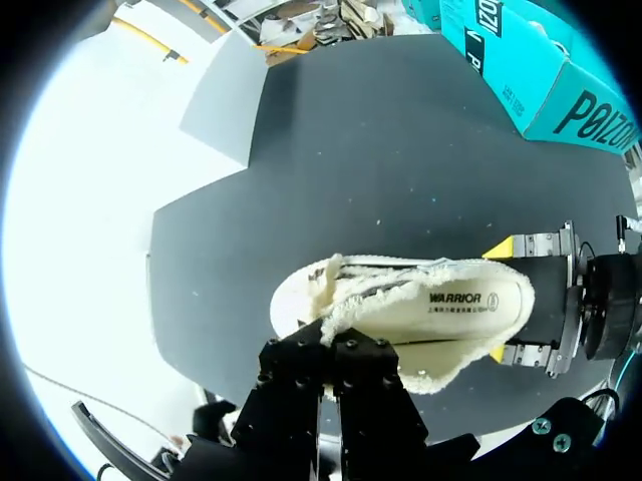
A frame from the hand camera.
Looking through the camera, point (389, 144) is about 0.228 m away.
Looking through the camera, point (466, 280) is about 0.163 m away.
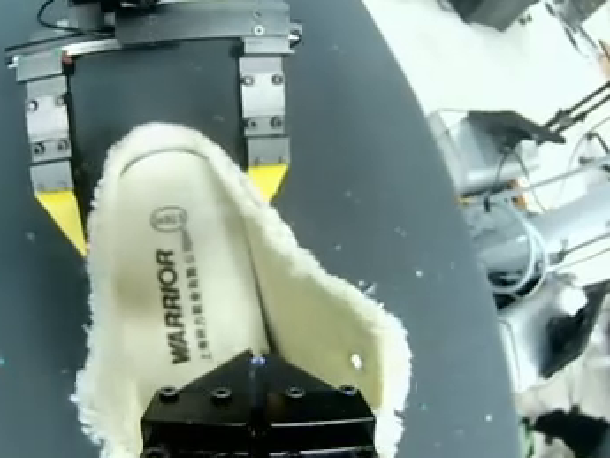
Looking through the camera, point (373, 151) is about 0.256 m away.
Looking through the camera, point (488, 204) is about 0.876 m away.
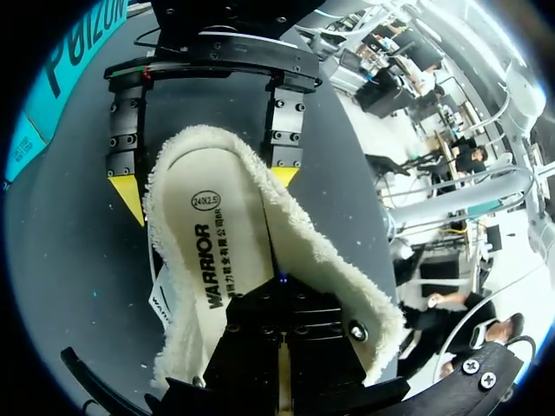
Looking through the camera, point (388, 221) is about 0.844 m away.
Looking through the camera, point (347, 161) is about 0.215 m away.
